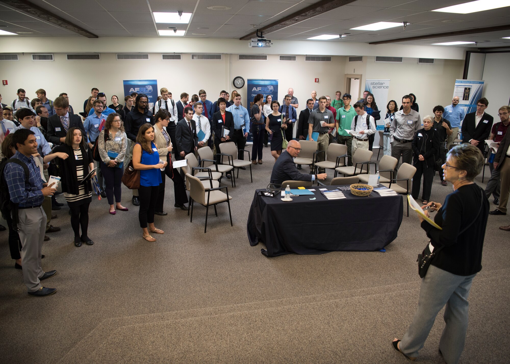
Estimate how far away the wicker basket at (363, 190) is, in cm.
412.9
